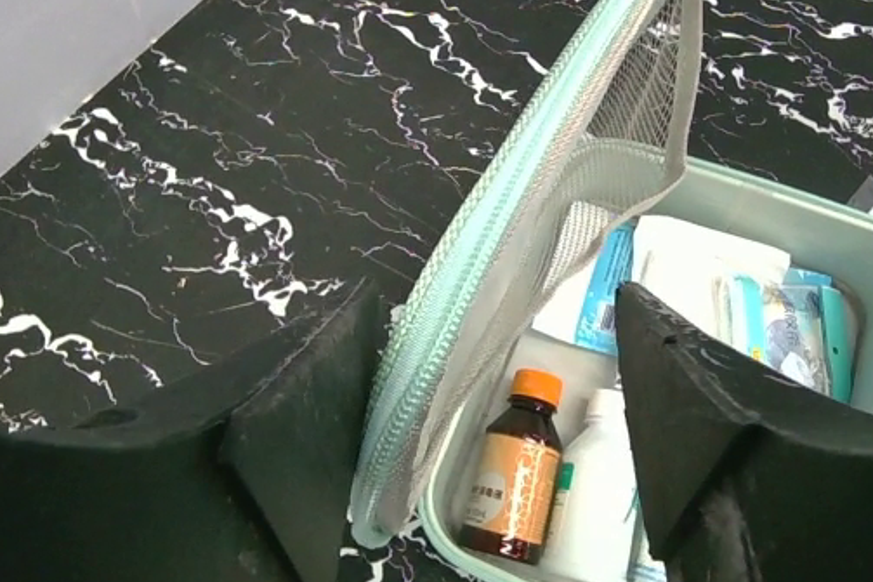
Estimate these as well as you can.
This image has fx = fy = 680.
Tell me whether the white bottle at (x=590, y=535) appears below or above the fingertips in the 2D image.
Below
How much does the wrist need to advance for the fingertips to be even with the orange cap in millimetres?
92 millimetres
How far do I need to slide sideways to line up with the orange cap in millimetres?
Right by 23 millimetres
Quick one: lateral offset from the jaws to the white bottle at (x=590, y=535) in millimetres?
Right by 47 millimetres
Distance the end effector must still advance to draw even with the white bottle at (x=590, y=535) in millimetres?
15 millimetres
